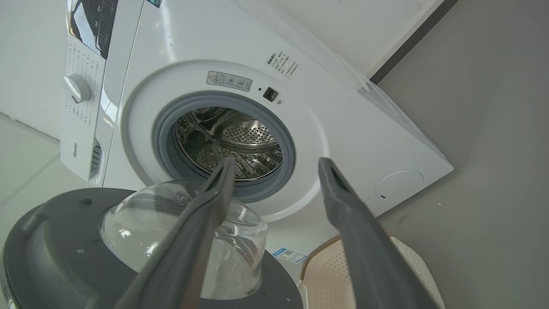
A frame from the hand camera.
So which is further, the spot at column 467, row 83 or the drum seen at column 231, row 137? Tell me briefly. Answer: The drum seen at column 231, row 137 is deeper.
Find the real distance, not the image one, between the drum seen at column 231, row 137 and the spot at column 46, row 63. Tell me briefly. Answer: Estimated: 948 mm.
Tell me the distance from the camera to the spot at column 205, row 128. Tell me briefly. Answer: Roughly 915 mm.
The spot at column 430, row 110 vs the spot at column 126, row 179: how much deeper into the scene is the first? Tell me briefly. Answer: Close to 86 mm.
The spot at column 46, row 63 vs the spot at column 475, row 232: is the first one nearer the camera? Answer yes or no. Answer: No
